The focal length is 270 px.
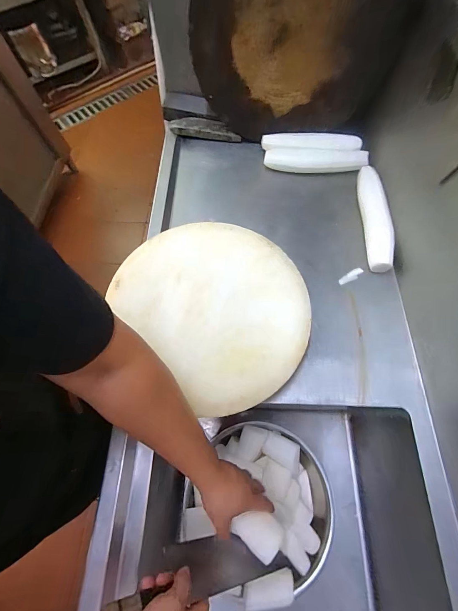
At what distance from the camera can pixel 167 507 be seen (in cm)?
58.4

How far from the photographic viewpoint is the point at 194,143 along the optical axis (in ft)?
2.516

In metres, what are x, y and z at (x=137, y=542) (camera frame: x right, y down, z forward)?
(-0.151, 0.388, 0.456)

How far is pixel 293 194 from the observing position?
687 mm

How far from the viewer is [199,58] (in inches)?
24.31

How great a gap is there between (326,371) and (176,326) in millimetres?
297

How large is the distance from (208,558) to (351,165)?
0.856m

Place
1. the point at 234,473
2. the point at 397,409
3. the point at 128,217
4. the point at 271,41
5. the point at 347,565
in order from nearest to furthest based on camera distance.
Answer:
the point at 234,473, the point at 397,409, the point at 271,41, the point at 347,565, the point at 128,217

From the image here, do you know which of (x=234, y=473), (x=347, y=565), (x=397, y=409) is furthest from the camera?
(x=347, y=565)

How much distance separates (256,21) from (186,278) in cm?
55.4

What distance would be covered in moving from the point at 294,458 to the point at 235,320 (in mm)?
348

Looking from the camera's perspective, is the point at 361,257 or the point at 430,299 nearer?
the point at 430,299

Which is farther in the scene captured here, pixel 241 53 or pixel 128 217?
pixel 128 217

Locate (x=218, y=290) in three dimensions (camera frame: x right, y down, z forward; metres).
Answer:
(-0.023, -0.032, 0.549)

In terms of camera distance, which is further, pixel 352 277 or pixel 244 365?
pixel 352 277

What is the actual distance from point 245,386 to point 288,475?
0.296 meters

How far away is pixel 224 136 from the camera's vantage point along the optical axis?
0.761 meters

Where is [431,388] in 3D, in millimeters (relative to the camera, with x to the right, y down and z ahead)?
(384, 155, 516)

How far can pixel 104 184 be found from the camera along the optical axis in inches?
69.68

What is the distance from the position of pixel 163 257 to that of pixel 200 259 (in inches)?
3.05

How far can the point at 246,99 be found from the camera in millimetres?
685

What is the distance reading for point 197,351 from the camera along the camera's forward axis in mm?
498

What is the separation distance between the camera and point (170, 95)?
77.7cm
